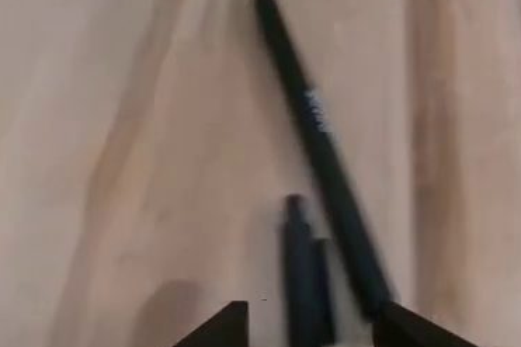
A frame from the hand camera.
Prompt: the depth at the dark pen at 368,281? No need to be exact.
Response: around 12 cm

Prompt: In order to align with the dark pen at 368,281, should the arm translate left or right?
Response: right

